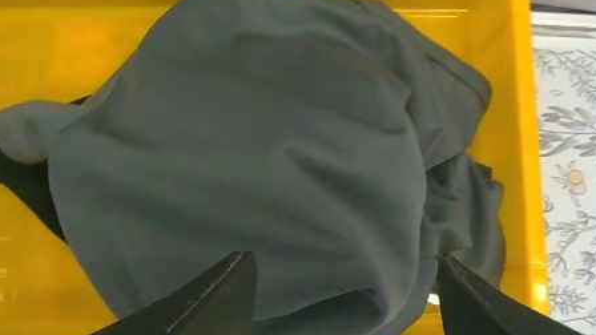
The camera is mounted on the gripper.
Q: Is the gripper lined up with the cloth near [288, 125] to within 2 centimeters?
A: no
